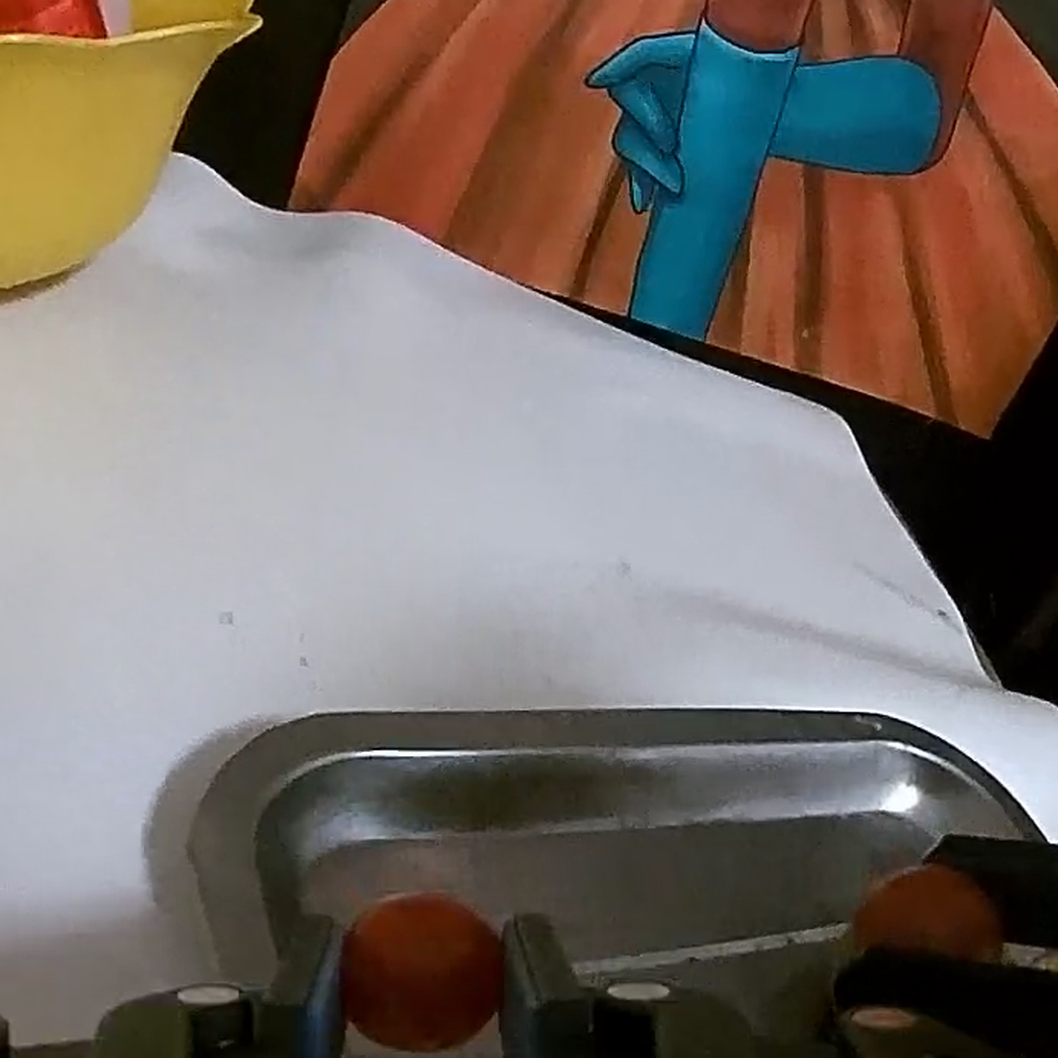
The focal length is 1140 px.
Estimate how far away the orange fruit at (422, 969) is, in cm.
16.7
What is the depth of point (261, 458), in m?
0.304
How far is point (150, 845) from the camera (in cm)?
19.6
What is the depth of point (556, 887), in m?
0.216
